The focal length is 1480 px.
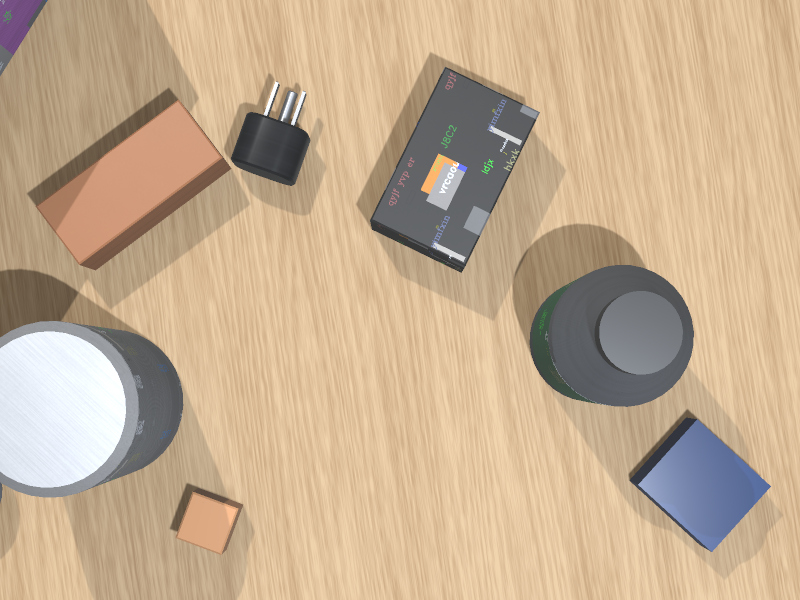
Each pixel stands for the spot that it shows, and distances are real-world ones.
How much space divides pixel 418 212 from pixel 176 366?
0.135 m

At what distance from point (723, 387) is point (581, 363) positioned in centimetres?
13.7

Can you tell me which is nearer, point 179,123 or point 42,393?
point 42,393

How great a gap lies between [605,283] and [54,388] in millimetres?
210

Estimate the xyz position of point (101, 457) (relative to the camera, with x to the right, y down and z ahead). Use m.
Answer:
(-0.111, 0.058, 0.550)

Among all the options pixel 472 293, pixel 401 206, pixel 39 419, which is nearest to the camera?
pixel 39 419

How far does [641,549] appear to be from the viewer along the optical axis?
0.670m

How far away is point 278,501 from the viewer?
0.671 meters

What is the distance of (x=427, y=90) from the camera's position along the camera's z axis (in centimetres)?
68.0

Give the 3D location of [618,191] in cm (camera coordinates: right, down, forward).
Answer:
(10.0, -5.0, 67.7)

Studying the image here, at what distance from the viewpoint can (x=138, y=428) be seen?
0.559m

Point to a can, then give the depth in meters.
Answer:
[82,406], 0.551 meters

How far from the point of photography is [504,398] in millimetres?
673

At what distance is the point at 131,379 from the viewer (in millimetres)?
555

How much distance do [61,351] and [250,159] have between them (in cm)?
13.7

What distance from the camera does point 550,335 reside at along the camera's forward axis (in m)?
0.581

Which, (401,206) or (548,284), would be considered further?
(548,284)

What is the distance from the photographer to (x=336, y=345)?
67.4cm
